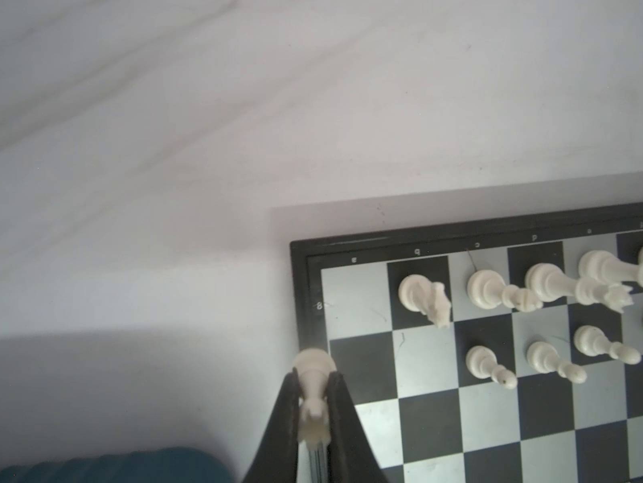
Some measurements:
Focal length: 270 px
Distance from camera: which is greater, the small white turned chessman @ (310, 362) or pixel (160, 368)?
Pixel (160, 368)
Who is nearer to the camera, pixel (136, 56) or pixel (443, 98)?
Pixel (136, 56)
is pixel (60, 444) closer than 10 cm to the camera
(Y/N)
N
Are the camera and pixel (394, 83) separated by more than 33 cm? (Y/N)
N
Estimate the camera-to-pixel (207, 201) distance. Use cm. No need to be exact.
15 cm
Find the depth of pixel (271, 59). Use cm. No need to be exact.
16 cm
